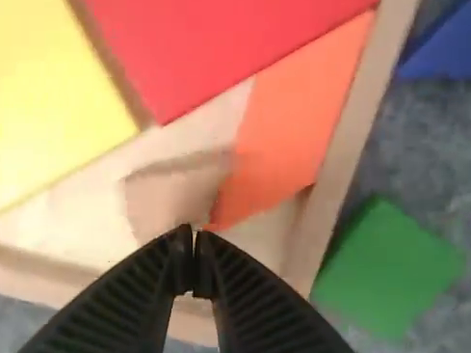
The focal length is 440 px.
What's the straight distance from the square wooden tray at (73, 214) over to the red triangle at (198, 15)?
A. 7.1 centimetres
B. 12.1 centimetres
A.
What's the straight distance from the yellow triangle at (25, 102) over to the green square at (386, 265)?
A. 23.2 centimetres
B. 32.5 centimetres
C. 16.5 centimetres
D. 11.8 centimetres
D.
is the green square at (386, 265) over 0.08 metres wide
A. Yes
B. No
B.
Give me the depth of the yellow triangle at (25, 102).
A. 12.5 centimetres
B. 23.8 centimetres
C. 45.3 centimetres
A.
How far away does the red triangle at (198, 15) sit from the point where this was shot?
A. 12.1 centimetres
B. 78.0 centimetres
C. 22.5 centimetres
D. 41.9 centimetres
A.
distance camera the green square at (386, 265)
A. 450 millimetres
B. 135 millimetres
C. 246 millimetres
B.
